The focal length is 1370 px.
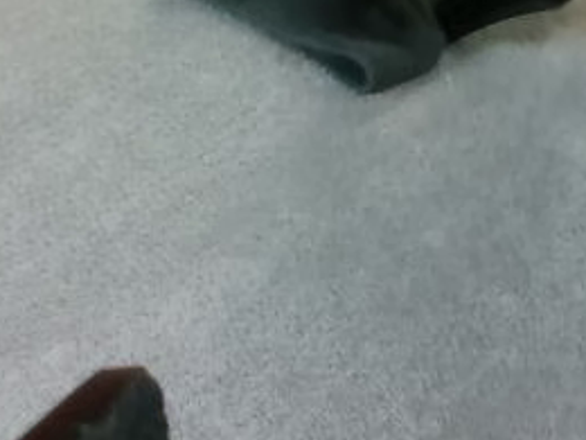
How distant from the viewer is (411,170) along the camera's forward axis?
1.901 feet

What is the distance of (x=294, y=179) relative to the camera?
57.6 centimetres

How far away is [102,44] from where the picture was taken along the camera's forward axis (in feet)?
2.064

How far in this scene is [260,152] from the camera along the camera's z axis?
23.07 inches

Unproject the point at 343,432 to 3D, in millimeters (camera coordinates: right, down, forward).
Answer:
(18, 75, 495)

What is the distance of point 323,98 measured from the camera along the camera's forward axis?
0.608 metres

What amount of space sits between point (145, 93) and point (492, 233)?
0.166m

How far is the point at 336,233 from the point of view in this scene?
21.88 inches

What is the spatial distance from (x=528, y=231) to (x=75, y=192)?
184 millimetres

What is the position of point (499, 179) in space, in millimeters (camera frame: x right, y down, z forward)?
(87, -17, 577)

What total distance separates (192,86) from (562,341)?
7.96 inches

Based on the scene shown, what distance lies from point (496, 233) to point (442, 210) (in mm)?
25

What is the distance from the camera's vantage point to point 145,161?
581 mm

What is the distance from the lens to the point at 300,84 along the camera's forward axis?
2.013 ft

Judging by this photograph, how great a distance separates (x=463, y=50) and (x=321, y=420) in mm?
211

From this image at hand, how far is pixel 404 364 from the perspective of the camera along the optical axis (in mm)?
513

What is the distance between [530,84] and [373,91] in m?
0.073

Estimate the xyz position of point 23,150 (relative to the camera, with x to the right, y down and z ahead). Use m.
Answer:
(-0.110, -0.029, 0.586)
